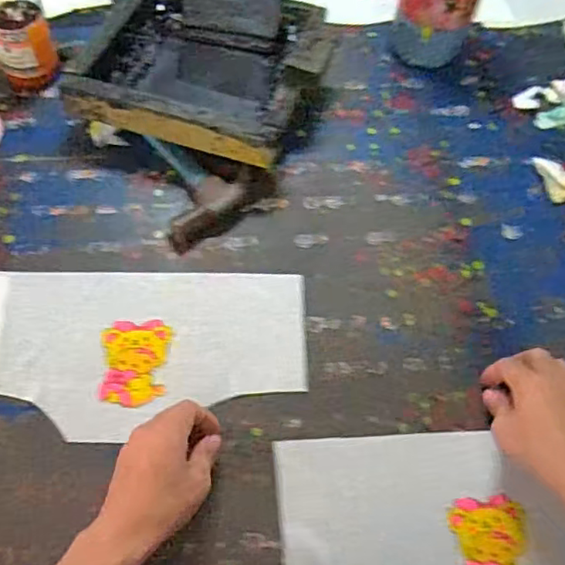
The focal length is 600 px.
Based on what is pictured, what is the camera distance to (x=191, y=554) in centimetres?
48.9

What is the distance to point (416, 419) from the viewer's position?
0.575 meters

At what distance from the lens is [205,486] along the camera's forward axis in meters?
0.458

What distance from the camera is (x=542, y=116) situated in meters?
0.764

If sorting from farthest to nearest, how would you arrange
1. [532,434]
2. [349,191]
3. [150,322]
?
[349,191]
[150,322]
[532,434]

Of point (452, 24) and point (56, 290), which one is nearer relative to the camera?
point (56, 290)

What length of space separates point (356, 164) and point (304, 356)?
249 millimetres

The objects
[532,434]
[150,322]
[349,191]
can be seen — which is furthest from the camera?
[349,191]

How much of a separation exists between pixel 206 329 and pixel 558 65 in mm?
572

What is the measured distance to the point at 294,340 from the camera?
59.5cm

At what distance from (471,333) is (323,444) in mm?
199

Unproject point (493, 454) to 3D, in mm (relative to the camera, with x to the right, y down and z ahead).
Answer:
(187, 153, 543)

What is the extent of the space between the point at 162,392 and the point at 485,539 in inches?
12.28

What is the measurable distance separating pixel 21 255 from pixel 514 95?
0.620 meters

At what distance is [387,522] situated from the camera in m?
0.519

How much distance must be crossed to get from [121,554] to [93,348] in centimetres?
22.5

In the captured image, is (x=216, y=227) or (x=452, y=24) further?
(x=452, y=24)

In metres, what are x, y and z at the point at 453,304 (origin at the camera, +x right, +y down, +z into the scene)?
(0.175, 0.023, 0.633)

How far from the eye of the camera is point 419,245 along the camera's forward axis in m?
0.665

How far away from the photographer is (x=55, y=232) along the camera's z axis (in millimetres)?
648

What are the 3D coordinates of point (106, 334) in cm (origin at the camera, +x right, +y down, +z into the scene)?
(-17.4, 5.2, 58.6)

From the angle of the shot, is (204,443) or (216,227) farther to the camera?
(216,227)

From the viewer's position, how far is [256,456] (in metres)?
0.544
